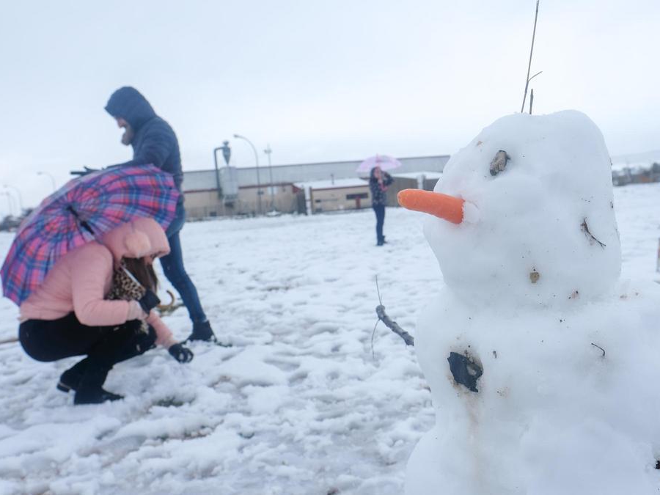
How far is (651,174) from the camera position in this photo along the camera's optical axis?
35446 mm

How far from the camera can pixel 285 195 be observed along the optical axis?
37.0m

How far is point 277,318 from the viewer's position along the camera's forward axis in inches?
175

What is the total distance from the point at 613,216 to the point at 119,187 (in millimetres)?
2591

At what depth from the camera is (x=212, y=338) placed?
155 inches

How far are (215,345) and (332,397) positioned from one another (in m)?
1.41

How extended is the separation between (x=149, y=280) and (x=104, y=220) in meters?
0.48

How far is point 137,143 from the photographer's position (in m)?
3.61

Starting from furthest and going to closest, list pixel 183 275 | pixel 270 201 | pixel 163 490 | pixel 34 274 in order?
pixel 270 201
pixel 183 275
pixel 34 274
pixel 163 490

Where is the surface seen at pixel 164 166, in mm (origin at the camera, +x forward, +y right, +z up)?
(3642, -1221, 605)

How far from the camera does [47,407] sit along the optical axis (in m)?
2.99

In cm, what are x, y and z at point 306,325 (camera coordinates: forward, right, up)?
(414, -20, -68)

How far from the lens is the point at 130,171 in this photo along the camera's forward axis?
9.70 feet

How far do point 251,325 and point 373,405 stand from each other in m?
1.96

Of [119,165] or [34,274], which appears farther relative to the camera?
[119,165]

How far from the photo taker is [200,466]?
2227 mm

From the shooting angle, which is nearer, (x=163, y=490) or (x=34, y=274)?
(x=163, y=490)

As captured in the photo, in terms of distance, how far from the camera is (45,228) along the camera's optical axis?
266 centimetres

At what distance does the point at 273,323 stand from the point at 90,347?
164 cm

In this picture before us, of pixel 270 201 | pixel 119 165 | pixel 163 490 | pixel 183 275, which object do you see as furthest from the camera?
pixel 270 201

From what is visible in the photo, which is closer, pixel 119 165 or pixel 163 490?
pixel 163 490

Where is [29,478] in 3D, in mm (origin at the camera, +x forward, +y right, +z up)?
(2292, -1369, -1059)

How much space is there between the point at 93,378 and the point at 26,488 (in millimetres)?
794
